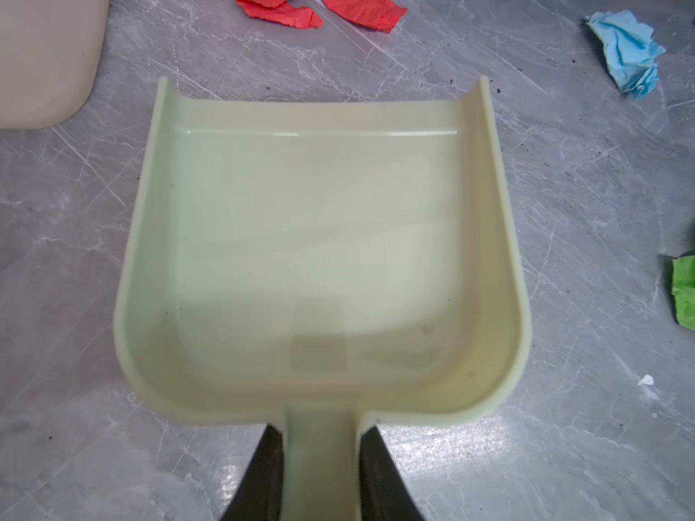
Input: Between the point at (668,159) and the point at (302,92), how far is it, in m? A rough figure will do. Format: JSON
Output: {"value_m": 0.32}
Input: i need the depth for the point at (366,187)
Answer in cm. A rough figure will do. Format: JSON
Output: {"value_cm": 12}
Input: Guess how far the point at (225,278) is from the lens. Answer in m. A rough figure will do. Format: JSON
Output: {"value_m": 0.11}
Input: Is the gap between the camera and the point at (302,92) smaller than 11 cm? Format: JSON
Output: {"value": false}
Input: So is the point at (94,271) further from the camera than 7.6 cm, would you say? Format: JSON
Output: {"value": true}
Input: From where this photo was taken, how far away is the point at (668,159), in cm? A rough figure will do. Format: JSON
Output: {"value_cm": 28}
